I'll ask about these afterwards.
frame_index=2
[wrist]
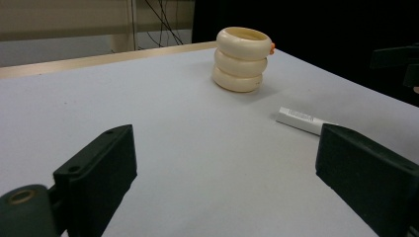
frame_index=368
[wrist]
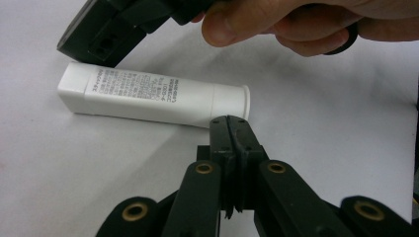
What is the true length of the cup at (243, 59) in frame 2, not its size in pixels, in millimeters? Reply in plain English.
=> It measures roughly 132 mm.
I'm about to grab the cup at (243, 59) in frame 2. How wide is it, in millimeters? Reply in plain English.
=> It's about 93 mm across.
